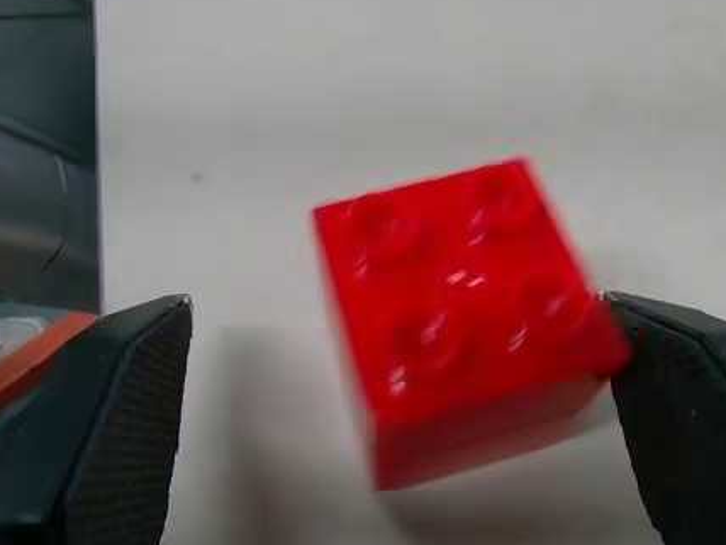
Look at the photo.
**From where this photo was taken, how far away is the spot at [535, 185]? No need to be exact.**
Estimated at 10 centimetres.

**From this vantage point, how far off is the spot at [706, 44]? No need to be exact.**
15 centimetres, roughly.

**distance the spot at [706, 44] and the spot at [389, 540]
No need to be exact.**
Best guess: 12 centimetres.

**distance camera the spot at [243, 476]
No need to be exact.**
Roughly 10 centimetres from the viewpoint.

